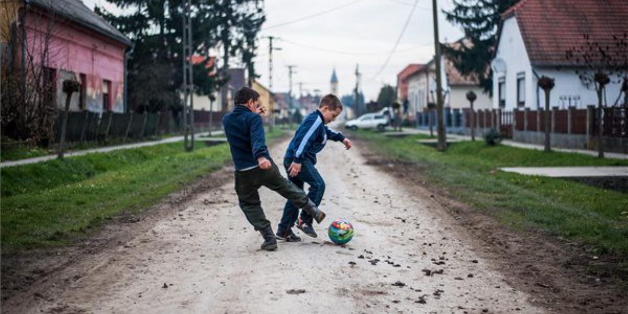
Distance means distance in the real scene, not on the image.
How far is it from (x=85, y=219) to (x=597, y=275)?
661 centimetres

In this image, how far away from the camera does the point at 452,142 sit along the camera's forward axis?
32.3 metres

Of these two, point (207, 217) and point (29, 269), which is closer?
point (29, 269)

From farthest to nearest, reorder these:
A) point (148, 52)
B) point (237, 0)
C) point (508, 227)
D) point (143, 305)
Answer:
1. point (237, 0)
2. point (148, 52)
3. point (508, 227)
4. point (143, 305)

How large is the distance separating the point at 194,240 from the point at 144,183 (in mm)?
6997

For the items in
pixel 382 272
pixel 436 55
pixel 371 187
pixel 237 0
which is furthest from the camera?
pixel 237 0

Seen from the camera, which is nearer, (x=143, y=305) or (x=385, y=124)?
(x=143, y=305)

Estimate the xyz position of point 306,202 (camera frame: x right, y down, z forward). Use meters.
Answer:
(-0.08, 0.49, 7.93)

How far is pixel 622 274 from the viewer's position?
6.82 metres

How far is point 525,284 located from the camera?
21.1ft

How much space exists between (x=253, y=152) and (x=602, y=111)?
694 inches

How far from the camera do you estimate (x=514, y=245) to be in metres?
8.38

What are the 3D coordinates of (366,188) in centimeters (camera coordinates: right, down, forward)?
(103, 62, 1475)

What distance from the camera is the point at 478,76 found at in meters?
45.8

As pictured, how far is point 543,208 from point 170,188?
22.9 feet

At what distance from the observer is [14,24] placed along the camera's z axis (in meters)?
22.2

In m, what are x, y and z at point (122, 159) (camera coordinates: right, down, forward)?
(-5.65, 0.07, 22.02)

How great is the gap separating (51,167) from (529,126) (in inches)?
752

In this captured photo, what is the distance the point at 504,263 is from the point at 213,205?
5.66 m

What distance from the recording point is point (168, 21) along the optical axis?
4494 centimetres

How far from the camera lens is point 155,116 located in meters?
36.6

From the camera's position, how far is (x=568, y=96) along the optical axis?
3325cm

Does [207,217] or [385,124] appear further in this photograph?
[385,124]
